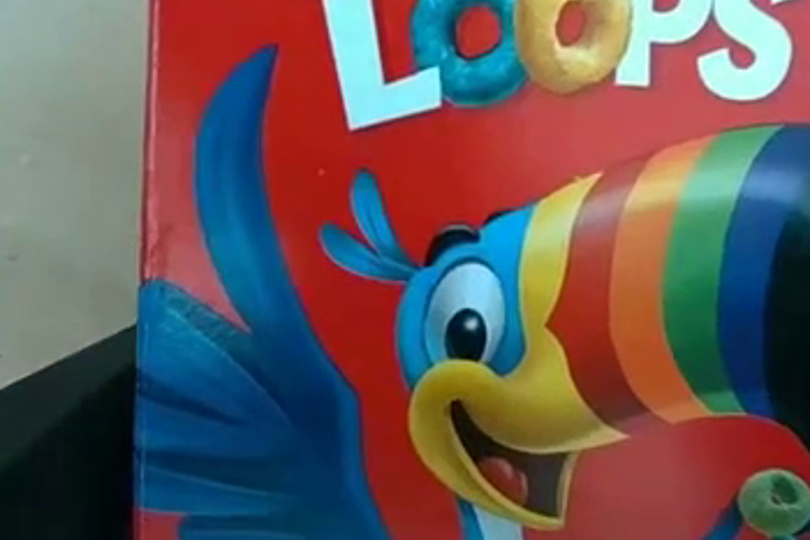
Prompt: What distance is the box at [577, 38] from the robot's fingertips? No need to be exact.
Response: 6 cm

